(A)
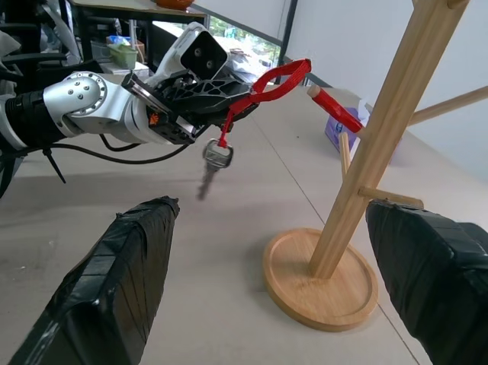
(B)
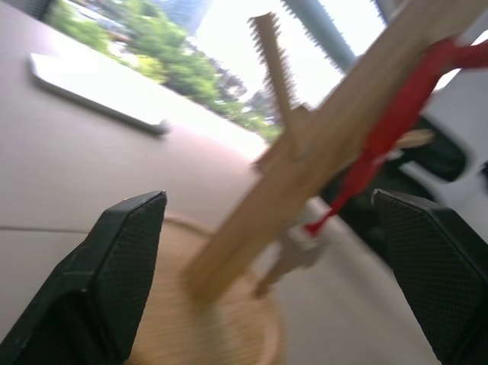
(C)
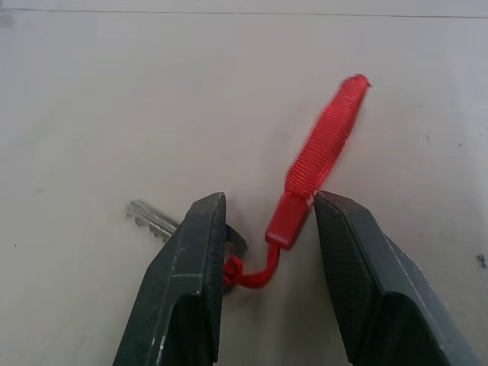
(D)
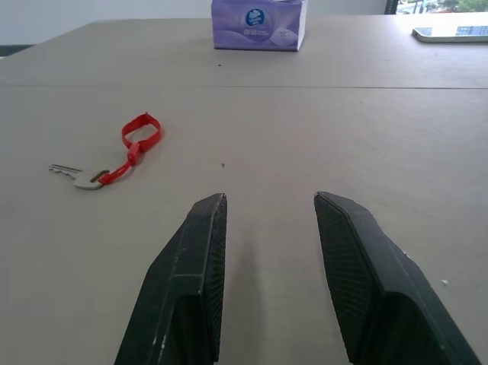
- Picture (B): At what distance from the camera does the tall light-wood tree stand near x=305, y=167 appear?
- about 6.2 inches
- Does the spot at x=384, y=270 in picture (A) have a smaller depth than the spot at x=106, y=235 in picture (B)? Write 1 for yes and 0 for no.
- 0
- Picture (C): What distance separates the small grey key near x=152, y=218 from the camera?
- about 4.4 inches
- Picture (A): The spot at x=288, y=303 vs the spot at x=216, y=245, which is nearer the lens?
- the spot at x=288, y=303
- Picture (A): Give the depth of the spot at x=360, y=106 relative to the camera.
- about 21.8 inches
